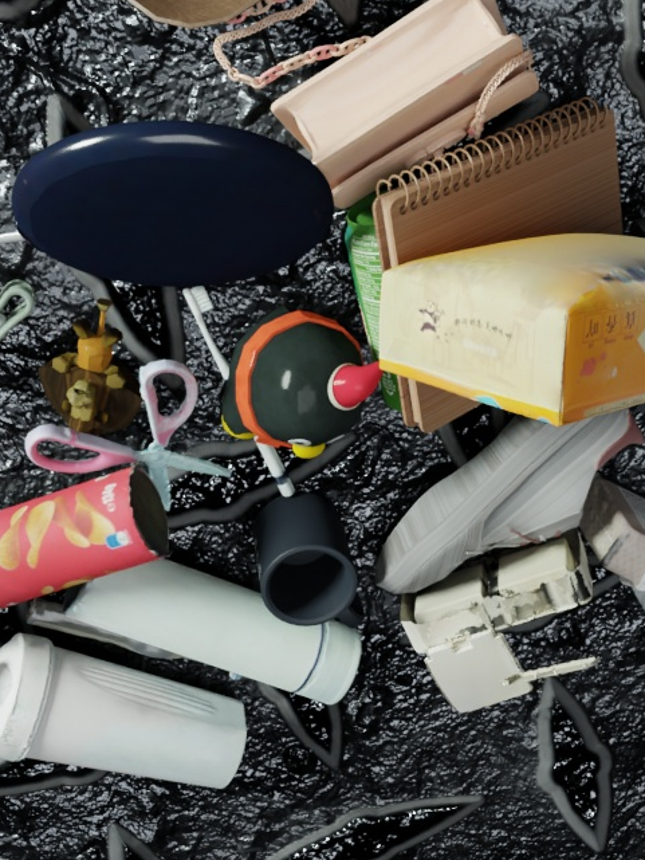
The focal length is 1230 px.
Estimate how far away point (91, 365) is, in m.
0.821
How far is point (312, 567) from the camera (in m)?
0.903
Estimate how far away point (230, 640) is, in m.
0.921
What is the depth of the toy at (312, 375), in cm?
84.7
